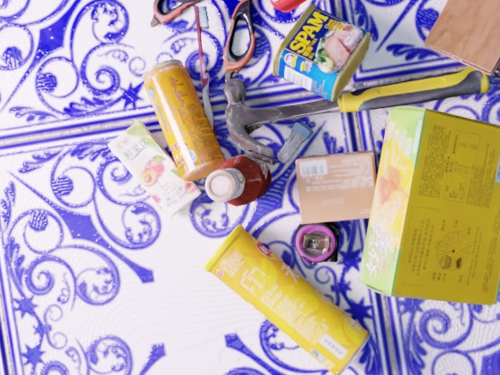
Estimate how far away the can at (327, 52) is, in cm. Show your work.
Endpoints: (285, 36), (355, 71)
True span ~ 9.4 cm
Span in the image = sqrt((355 - 285)**2 + (71 - 36)**2) = 78 px
Focal length ~ 820 px
Distance = focal length * true span / span in the image = 820 * 9.4 / 78 = 98.8 cm
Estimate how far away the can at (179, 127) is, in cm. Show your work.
Endpoints: (159, 63), (205, 177)
True span ~ 15.3 cm
Span in the image = sqrt((205 - 159)**2 + (177 - 63)**2) = 123 px
Distance = focal length * true span / span in the image = 820 * 15.3 / 123 = 102.0 cm
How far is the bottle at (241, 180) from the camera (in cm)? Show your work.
Endpoints: (204, 180), (271, 180)
True span ~ 7.7 cm
Span in the image = 271 - 204 = 67 px
Distance = focal length * true span / span in the image = 820 * 7.7 / 67 = 94.2 cm
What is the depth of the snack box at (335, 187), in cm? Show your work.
Endpoints: (296, 186), (374, 186)
True span ~ 9.5 cm
Span in the image = 374 - 296 = 78 px
Distance = focal length * true span / span in the image = 820 * 9.5 / 78 = 99.9 cm
